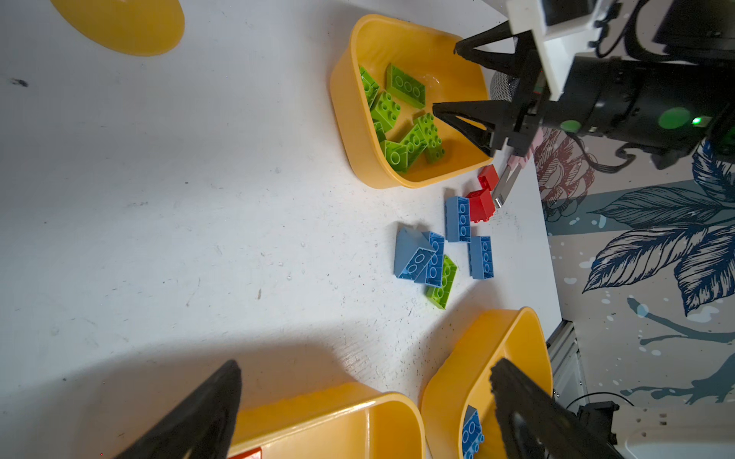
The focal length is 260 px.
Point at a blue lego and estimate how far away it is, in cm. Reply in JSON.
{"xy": [458, 204], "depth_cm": 39.2}
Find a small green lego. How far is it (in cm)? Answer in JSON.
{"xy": [386, 110], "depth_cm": 30.1}
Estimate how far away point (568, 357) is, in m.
0.631
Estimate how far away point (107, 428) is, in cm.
16.3
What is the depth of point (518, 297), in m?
0.512
